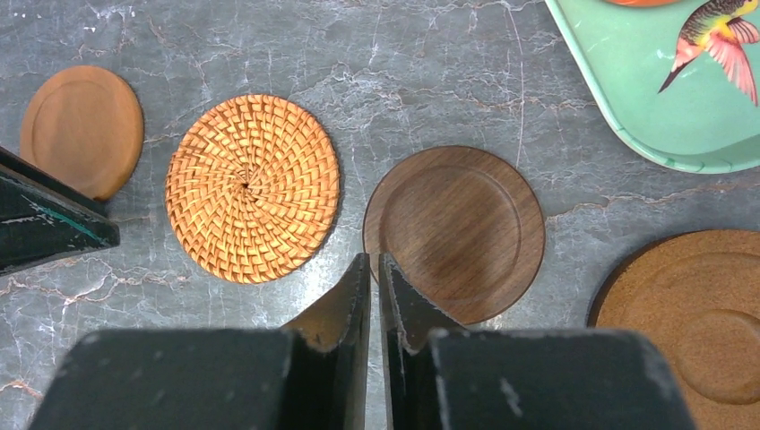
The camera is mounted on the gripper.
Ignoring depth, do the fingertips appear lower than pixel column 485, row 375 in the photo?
No.
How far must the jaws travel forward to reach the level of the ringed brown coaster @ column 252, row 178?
7.3 centimeters.
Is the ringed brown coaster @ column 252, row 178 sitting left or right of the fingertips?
Left.
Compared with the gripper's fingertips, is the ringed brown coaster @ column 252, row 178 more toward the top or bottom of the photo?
Top.
